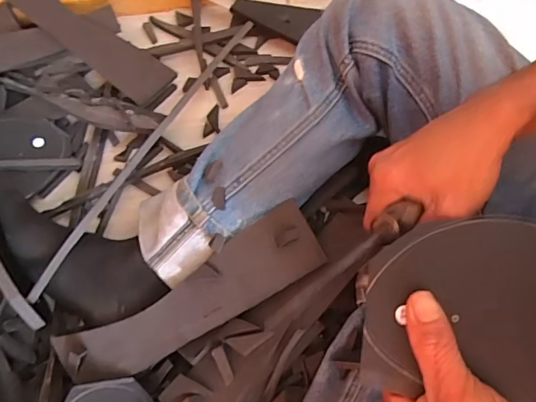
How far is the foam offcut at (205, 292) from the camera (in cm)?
42.1
